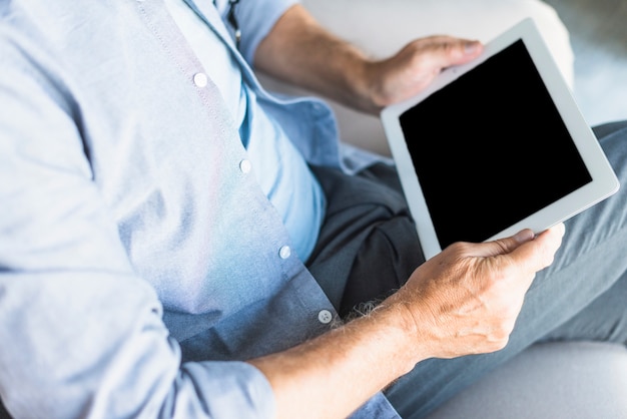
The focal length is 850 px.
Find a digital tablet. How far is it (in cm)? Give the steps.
Pixel: (496, 146)
Endpoints: (406, 196), (574, 104)
Span in the image = √((574 - 406)² + (196 - 104)²) = 192 px
Physical span ≈ 19.5 cm
Distance from the camera = focal length × physical span / span in the image = 850 × 19.5 / 192 = 86.3 cm
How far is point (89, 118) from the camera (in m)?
0.73
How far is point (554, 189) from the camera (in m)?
0.81
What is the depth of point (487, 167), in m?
0.86
